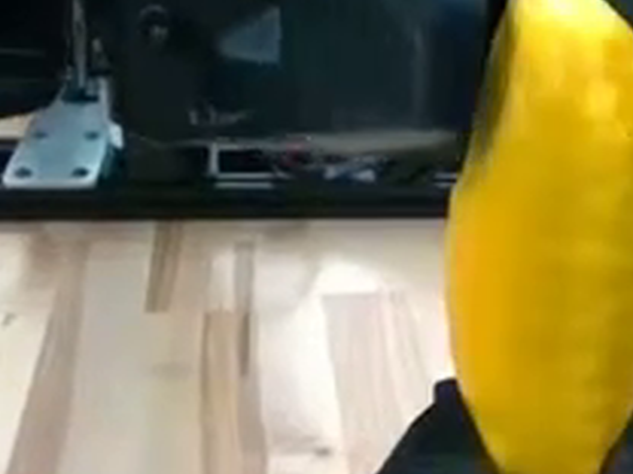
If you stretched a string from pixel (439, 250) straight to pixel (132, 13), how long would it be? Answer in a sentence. The direct distance between pixel (439, 250) and pixel (132, 13) works out to 17 inches.
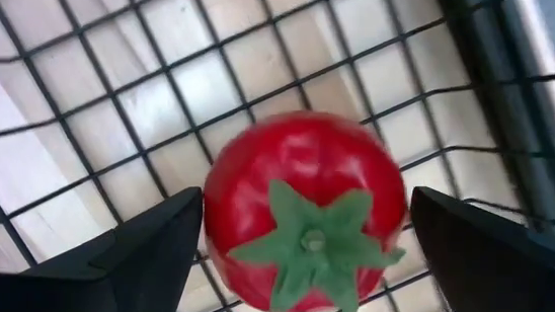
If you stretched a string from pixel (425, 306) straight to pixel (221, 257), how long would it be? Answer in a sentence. The direct distance between pixel (425, 306) and pixel (221, 257) works out to 5 inches.
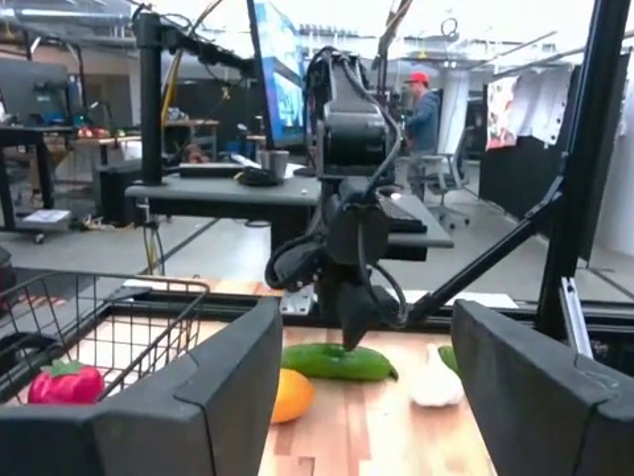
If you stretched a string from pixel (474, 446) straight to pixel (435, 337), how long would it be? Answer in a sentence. The direct distance between pixel (474, 446) and pixel (435, 337) works out to 9 inches.
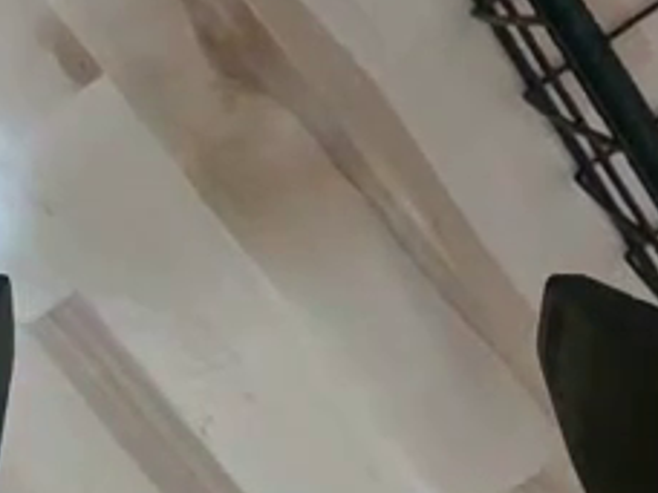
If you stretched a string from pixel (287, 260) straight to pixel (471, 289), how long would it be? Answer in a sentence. The direct distance between pixel (287, 260) and pixel (471, 289) works out to 2 inches.
